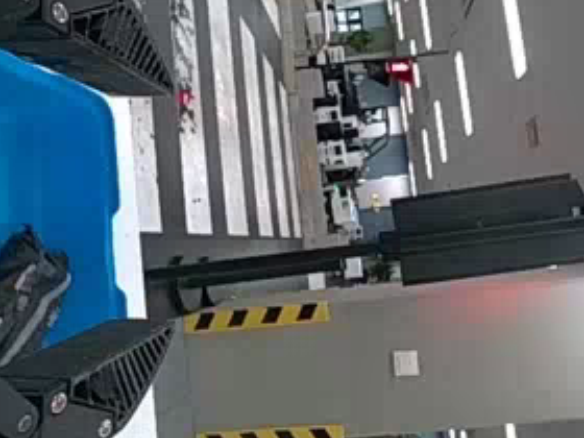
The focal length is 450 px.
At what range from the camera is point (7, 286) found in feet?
1.27

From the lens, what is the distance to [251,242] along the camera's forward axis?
13.444 feet

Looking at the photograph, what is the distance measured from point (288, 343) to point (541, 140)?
3.05 m

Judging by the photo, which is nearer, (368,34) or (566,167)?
(566,167)

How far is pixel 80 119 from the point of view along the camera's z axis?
0.48 meters

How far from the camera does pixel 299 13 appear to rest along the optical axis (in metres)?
7.31

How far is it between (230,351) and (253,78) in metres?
3.18

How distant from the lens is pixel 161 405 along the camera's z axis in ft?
7.30

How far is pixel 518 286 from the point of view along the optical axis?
2.24 meters

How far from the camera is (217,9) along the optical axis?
3.82m

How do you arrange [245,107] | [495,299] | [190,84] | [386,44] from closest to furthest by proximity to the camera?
1. [495,299]
2. [190,84]
3. [245,107]
4. [386,44]

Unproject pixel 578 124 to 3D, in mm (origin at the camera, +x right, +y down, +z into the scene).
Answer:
(2179, -722, 3227)

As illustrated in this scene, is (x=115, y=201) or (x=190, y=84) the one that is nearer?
(x=115, y=201)

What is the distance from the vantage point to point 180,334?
250.6 cm

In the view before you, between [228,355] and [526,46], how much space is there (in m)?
3.76

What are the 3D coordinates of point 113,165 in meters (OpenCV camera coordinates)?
(-0.188, -0.057, 0.497)

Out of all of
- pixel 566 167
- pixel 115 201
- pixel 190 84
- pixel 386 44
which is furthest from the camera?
pixel 386 44

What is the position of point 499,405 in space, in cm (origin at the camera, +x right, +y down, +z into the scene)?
(105.0, 94.7, 222.6)

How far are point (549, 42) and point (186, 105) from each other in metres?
2.97

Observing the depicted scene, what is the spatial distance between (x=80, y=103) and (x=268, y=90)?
5.22m

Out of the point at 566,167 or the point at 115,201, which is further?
the point at 566,167

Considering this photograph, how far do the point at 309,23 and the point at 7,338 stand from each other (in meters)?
7.68

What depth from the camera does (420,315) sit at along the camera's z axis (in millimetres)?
2325
